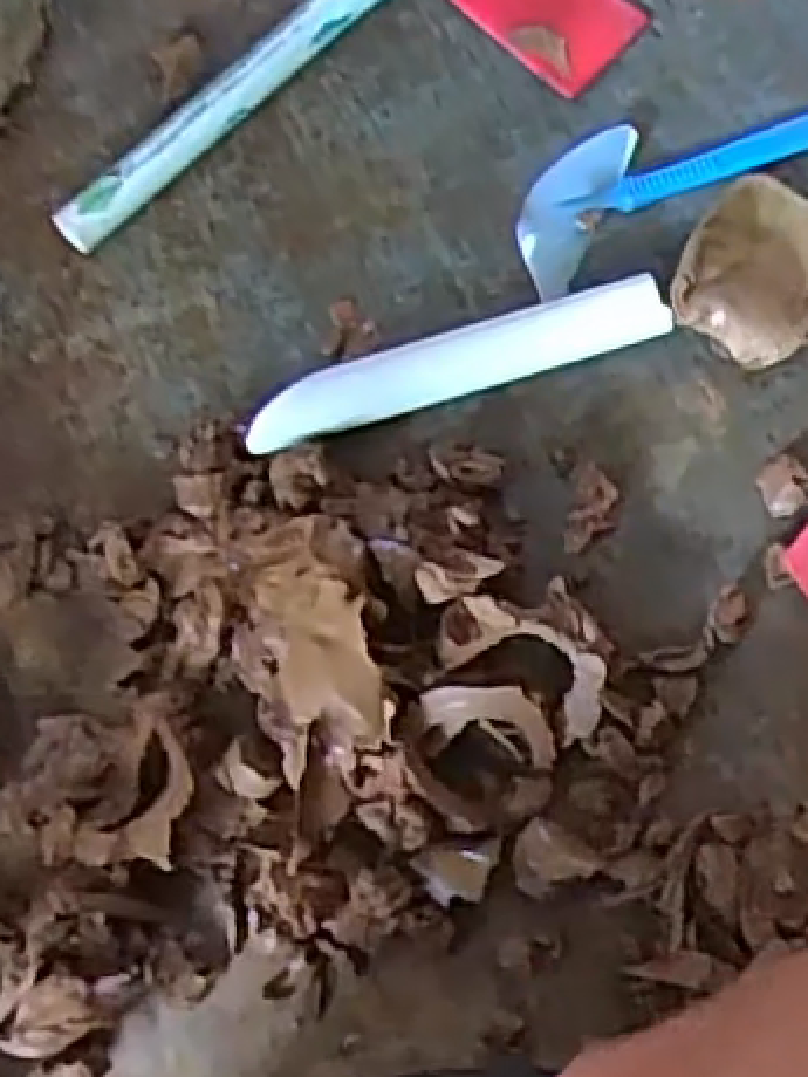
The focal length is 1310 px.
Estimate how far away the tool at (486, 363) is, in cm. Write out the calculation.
Opposite edges: (248, 427), (663, 301)
Real span across the line of sight ≈ 15.3 cm
Span in pixels = √((663 - 248)² + (427 - 301)²) = 434 px
Distance = focal length · real span / span in pixels = 1310 · 15.3 / 434 = 46.2 cm
